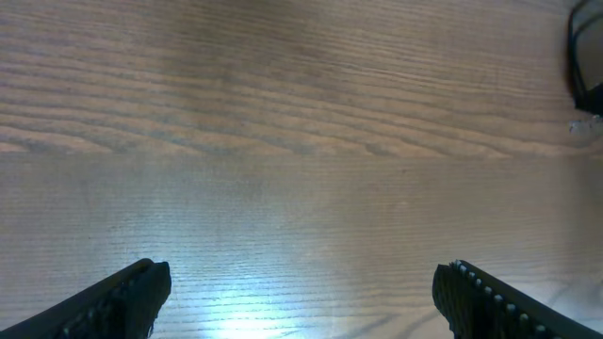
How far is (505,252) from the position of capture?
0.390 m

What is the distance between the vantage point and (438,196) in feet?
1.172

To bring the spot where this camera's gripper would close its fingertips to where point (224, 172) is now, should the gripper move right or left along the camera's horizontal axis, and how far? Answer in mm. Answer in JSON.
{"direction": "left", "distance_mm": 73}

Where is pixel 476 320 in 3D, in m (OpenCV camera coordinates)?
(0.047, 0.041, 0.082)

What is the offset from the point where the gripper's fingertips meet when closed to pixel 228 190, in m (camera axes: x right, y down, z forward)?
(-0.070, -0.014, 0.194)

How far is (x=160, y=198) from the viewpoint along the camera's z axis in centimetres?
27.2

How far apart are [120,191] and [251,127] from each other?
127 mm

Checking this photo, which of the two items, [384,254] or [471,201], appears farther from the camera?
[471,201]

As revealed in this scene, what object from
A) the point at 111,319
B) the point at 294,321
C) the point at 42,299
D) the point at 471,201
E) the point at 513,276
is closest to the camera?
the point at 111,319

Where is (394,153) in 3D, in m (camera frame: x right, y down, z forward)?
(0.100, -0.019, 0.338)

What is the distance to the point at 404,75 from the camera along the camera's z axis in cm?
33.9

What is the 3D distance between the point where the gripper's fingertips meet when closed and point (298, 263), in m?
0.225

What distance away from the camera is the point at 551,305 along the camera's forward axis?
1.372ft

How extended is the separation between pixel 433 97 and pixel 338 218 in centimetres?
17.8

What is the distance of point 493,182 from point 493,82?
124 mm

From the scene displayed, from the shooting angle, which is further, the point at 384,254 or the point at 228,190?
the point at 384,254

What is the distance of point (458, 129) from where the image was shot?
36.2 centimetres

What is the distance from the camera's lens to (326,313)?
0.323 m

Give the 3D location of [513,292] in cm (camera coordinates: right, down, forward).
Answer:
(5.0, 2.9, 7.2)

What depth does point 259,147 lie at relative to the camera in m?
0.296

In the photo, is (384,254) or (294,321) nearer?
(294,321)

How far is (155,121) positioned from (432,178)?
0.298 metres

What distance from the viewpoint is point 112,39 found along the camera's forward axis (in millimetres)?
257

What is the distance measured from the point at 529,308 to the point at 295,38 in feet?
0.958

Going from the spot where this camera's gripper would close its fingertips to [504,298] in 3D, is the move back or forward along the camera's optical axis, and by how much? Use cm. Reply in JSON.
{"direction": "back", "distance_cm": 2.4}

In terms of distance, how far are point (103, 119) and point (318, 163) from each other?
19.7 centimetres

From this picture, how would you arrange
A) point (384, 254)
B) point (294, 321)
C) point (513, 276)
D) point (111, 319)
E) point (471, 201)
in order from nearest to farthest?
point (111, 319)
point (294, 321)
point (384, 254)
point (471, 201)
point (513, 276)
